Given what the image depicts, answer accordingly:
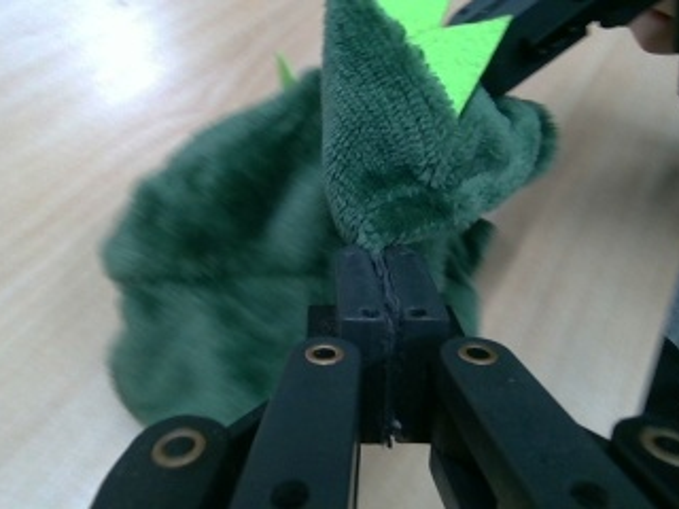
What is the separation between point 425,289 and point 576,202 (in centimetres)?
19.9

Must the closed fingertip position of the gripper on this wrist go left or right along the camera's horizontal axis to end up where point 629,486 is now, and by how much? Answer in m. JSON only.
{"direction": "right", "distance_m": 0.024}

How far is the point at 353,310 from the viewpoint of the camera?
0.273 ft

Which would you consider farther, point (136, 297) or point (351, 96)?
point (136, 297)

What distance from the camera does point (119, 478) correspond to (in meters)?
0.053

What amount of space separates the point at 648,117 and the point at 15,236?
360mm

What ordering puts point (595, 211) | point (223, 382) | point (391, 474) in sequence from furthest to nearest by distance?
point (595, 211)
point (391, 474)
point (223, 382)

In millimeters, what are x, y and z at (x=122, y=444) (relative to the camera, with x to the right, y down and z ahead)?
(-77, 67, 159)

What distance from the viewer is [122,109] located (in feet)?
0.772

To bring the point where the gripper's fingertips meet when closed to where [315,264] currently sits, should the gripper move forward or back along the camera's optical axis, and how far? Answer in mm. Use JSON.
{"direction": "forward", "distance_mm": 26}

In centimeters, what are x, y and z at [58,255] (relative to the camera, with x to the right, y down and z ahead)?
(-11.9, 0.0, 19.0)

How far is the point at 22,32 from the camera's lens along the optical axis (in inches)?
9.94

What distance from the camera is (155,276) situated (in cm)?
14.0

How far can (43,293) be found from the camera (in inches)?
7.12

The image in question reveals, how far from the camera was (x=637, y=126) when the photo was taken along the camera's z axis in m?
0.292

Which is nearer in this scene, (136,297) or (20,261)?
(136,297)

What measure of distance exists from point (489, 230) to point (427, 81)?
12.5 cm

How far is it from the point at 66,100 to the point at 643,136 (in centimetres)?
33.3

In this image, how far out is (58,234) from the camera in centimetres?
19.5

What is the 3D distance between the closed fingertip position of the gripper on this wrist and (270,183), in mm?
55

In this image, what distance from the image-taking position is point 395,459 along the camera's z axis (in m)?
0.171

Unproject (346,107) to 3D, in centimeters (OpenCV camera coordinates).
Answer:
(0.2, -3.3, 10.4)

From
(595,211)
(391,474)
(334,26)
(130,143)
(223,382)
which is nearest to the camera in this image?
(334,26)

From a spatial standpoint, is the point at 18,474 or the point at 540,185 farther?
the point at 540,185

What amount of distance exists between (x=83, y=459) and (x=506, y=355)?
0.496ft

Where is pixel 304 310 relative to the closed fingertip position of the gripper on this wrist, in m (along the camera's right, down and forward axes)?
(-0.017, 0.009, 0.021)

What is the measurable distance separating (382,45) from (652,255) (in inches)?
8.45
